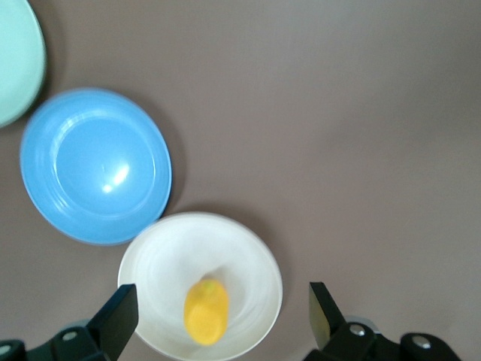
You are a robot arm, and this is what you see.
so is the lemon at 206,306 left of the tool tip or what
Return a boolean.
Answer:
true
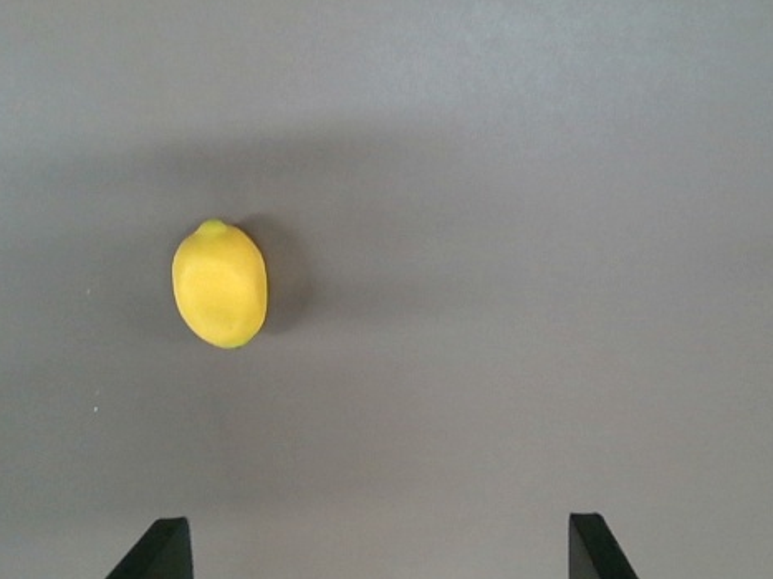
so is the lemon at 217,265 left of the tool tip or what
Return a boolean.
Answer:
true
